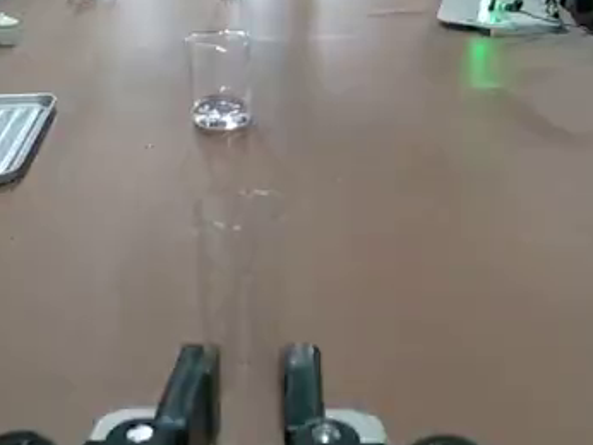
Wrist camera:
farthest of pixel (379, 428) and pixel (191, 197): Pixel (191, 197)
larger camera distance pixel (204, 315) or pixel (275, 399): Pixel (204, 315)
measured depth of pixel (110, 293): 0.464 m
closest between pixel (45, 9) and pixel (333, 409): Pixel (333, 409)
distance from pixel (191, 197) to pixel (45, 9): 0.982 m
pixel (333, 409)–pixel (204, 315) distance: 0.116 m
